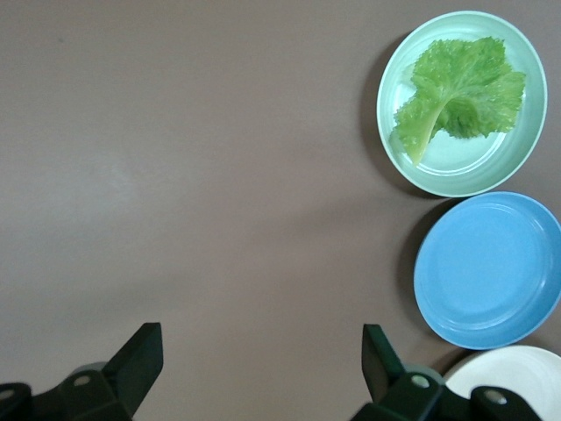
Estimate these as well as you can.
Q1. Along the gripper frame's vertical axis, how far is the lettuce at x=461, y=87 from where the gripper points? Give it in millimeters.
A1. The up/down move of the end effector in its own frame that lines it up with the lettuce at x=461, y=87 is 184 millimeters up.

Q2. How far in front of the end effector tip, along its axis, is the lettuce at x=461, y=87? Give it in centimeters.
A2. Close to 22.6 centimeters.

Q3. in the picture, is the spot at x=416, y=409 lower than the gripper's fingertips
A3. Yes.

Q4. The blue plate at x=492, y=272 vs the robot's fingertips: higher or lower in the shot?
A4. In the shot, the blue plate at x=492, y=272 appears higher than the robot's fingertips.

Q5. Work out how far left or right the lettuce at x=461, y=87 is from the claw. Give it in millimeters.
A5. Maybe 207 millimeters to the right.

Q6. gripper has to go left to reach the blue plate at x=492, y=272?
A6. No.

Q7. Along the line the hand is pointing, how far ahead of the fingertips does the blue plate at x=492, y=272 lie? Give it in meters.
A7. Around 0.262 meters to go.

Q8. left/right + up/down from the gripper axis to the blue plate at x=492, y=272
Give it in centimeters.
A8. Shift 27.5 centimeters to the right and 3.4 centimeters down.

